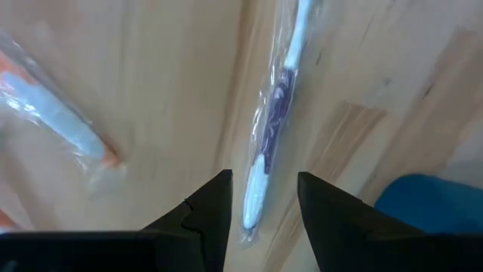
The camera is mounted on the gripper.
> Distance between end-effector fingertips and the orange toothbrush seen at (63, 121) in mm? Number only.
117
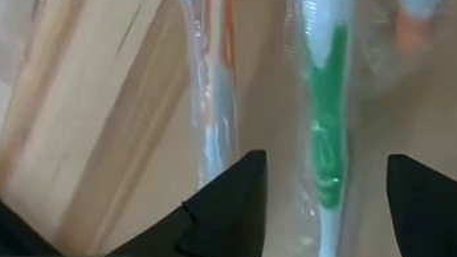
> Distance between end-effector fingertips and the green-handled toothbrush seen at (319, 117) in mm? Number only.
14
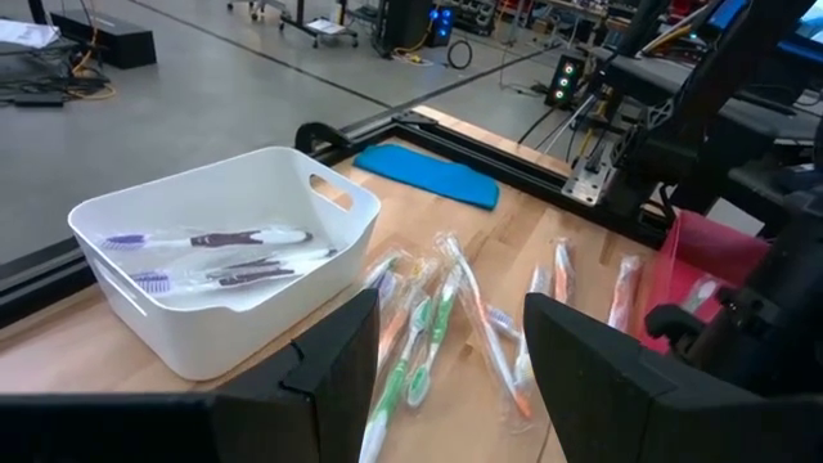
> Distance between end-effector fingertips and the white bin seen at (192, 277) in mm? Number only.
291
